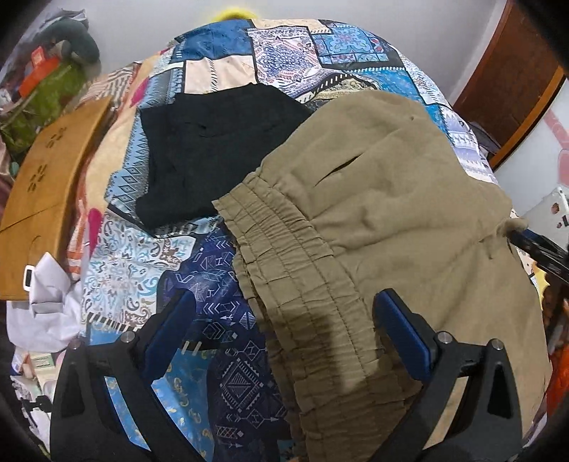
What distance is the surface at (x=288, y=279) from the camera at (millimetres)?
121 mm

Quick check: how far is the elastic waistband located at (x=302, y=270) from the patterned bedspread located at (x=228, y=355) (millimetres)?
76 mm

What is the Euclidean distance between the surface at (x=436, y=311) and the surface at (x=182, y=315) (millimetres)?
149 mm

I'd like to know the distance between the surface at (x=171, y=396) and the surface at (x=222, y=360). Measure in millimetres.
81 mm

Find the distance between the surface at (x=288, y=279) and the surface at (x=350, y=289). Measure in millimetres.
35 mm

